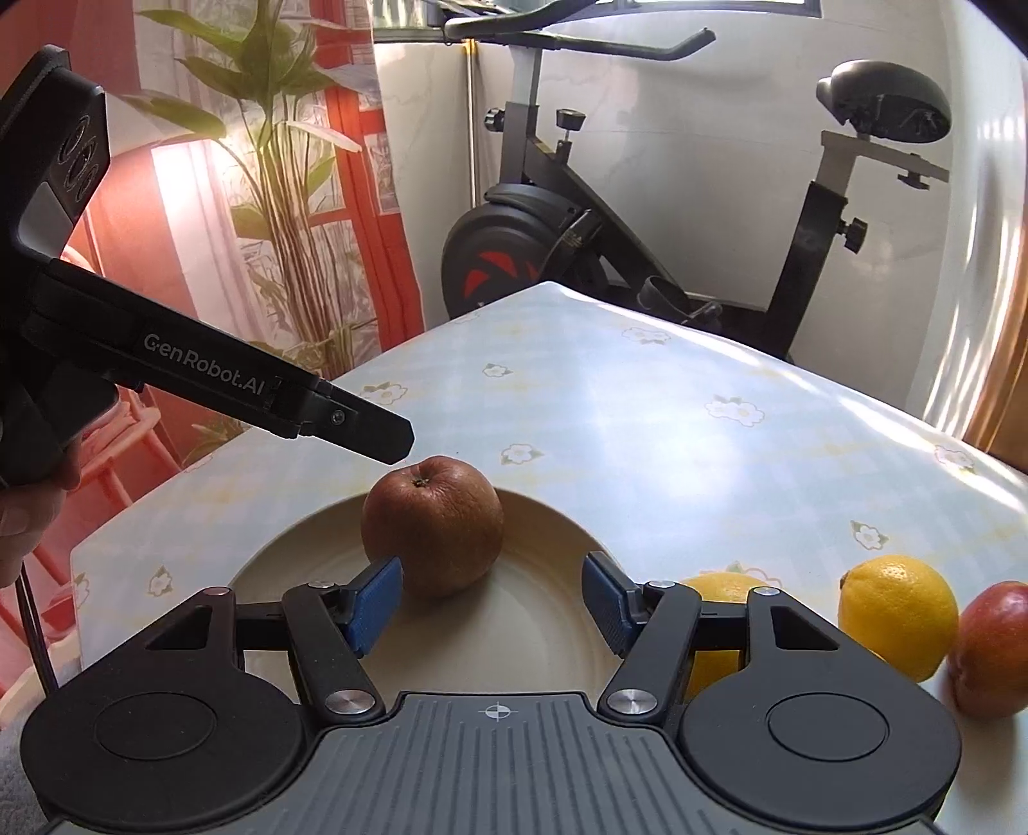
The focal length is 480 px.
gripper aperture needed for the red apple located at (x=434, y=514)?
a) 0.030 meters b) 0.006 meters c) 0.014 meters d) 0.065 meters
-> d
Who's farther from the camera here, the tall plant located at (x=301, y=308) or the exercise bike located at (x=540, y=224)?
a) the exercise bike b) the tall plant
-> a
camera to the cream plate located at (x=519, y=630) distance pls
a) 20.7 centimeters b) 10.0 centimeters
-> a
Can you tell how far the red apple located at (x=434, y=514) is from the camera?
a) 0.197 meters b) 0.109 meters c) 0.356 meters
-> a
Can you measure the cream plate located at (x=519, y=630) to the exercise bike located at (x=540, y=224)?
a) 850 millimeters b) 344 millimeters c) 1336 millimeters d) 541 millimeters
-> a
